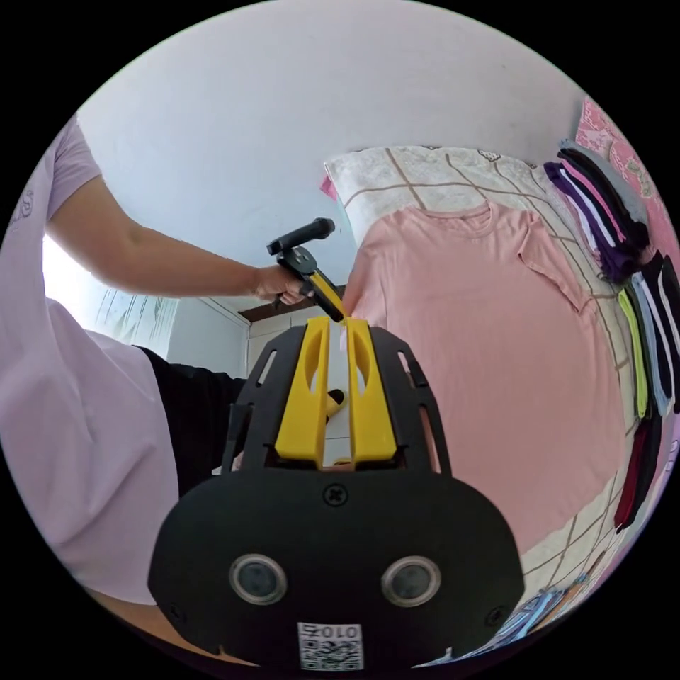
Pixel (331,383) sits 105.0 centimeters from the camera.
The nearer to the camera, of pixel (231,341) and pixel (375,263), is pixel (375,263).
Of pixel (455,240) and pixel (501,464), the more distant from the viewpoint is pixel (455,240).
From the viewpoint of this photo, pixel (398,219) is 33.8 centimeters away.
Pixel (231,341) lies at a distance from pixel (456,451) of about 118.0 centimeters.
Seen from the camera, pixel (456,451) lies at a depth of 22.1 centimeters.
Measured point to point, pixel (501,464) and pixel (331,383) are 89.9 centimeters apart.
